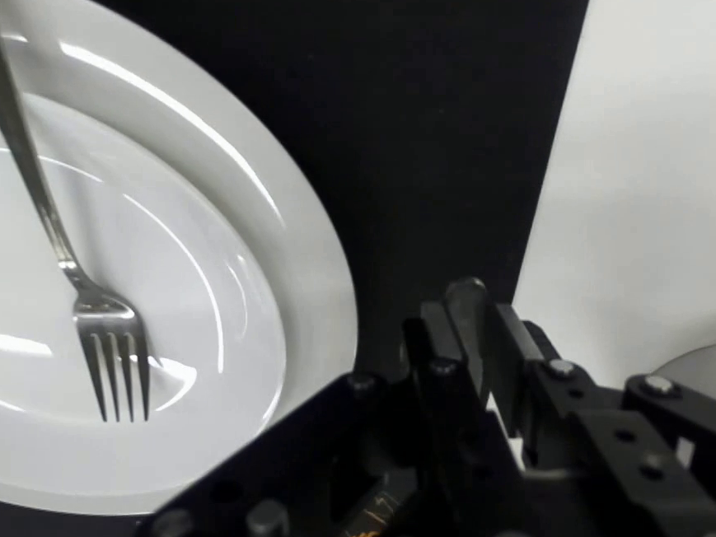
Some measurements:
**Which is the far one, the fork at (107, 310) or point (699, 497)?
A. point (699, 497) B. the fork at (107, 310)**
B.

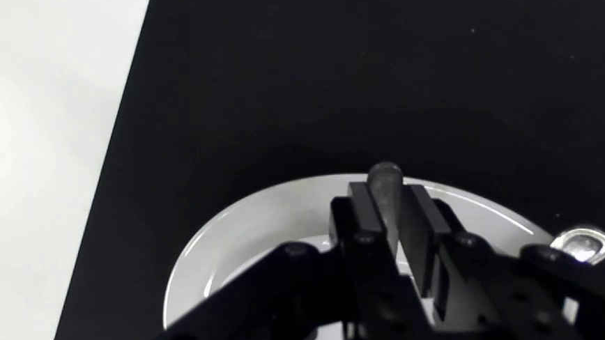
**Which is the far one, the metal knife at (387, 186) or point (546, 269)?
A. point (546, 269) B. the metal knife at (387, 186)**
B.

